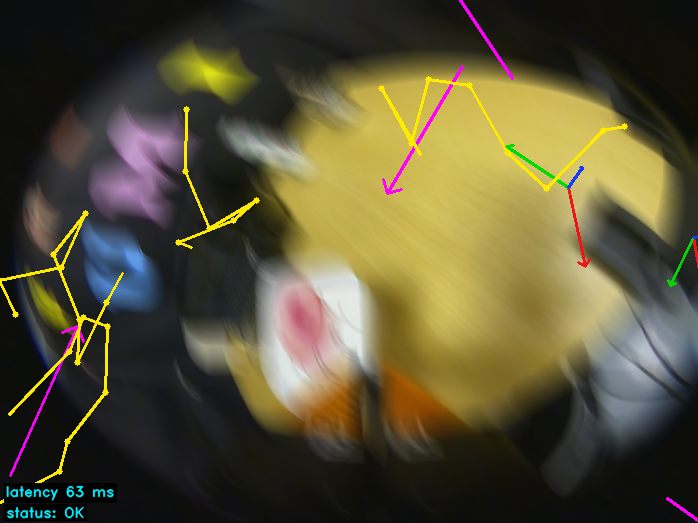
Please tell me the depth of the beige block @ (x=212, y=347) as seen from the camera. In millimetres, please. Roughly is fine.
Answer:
The camera is 655 mm from the beige block @ (x=212, y=347).
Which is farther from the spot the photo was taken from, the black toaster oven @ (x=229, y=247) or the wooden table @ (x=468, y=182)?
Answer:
It's the black toaster oven.
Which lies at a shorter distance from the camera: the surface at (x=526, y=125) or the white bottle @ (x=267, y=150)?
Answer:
The surface at (x=526, y=125) is closer.
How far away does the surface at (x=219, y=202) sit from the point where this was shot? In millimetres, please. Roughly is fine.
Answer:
That's 344 mm.
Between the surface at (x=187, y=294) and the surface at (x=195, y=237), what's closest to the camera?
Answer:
The surface at (x=195, y=237) is nearer.
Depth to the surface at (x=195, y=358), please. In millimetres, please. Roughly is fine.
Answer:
Somewhere near 621 mm.
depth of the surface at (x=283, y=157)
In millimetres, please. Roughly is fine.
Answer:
It's 449 mm away.
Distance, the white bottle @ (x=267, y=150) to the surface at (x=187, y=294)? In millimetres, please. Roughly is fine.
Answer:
Looks like 365 mm.
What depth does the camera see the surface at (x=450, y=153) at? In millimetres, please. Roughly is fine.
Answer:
About 238 mm from the camera.
